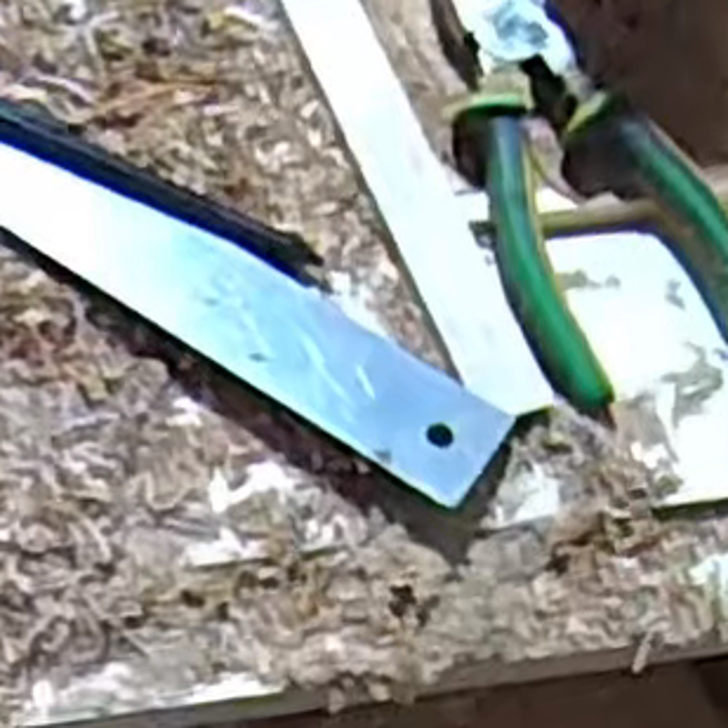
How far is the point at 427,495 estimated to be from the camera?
44.2 centimetres

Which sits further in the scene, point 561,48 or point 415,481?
point 561,48

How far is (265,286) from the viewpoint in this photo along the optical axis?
46.9 cm

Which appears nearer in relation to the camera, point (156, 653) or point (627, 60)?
point (156, 653)

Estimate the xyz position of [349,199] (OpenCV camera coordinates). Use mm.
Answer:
(-5, -51, 488)

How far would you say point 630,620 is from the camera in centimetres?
46.0

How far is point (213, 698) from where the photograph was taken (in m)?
0.444

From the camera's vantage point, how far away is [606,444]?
466 mm

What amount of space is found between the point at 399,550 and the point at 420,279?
0.086 m

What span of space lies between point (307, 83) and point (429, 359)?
0.100m

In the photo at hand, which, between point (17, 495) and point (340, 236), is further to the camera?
point (340, 236)

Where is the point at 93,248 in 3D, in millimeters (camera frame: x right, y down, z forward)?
(-82, -35, 465)

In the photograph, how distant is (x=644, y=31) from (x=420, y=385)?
0.150m

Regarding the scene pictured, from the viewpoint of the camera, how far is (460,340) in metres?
0.473

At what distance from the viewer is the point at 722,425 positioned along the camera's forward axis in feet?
1.571

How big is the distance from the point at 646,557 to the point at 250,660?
0.124 meters

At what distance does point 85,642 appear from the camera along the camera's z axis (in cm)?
43.8

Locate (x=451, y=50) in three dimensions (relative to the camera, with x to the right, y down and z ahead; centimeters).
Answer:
(2.7, -10.0, 50.4)

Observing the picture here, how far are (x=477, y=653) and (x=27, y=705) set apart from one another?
0.435ft

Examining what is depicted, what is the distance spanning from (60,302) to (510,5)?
0.170m

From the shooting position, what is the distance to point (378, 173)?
489 mm
